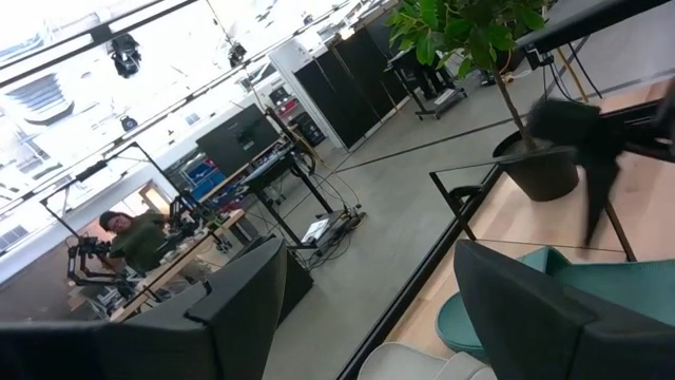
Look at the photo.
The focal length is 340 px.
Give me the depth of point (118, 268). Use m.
3.157 metres
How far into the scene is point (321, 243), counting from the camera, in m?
3.325 metres
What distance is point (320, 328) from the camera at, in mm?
2330 millimetres
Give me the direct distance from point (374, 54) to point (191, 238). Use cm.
391.4 centimetres
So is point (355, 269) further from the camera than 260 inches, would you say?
no
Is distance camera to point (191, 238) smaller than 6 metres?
yes
